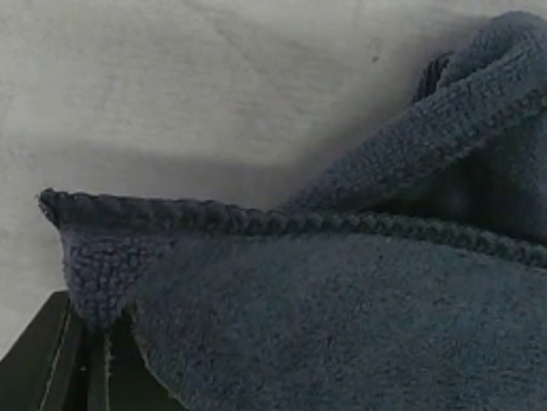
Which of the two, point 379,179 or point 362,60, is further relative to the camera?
point 362,60

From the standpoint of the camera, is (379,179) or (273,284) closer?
(273,284)

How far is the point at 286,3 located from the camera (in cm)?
22.6

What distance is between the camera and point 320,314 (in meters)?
0.177

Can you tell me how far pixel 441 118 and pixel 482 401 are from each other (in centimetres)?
6.3

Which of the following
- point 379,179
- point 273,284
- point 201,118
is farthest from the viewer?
point 201,118

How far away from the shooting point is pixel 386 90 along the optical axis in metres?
0.240

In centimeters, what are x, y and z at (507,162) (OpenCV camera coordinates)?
(5.2, -1.0, 20.2)

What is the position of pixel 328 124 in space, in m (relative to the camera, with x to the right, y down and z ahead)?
(0.014, -0.022, 0.239)

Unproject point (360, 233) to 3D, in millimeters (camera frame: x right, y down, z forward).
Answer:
(17, 6, 178)

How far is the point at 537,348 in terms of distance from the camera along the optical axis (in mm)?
195

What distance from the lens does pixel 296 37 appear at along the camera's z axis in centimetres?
22.9

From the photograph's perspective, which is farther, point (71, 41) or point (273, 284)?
point (71, 41)

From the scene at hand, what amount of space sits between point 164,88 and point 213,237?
85 mm

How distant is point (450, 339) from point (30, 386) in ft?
0.374

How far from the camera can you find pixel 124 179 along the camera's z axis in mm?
228

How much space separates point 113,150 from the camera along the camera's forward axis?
22.5 centimetres

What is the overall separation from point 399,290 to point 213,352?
4.1cm

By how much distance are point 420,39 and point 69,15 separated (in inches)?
3.74

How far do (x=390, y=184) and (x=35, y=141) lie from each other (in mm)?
93

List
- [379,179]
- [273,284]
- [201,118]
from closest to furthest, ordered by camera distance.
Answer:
1. [273,284]
2. [379,179]
3. [201,118]

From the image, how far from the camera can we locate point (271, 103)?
0.763 ft

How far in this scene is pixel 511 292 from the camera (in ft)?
0.629
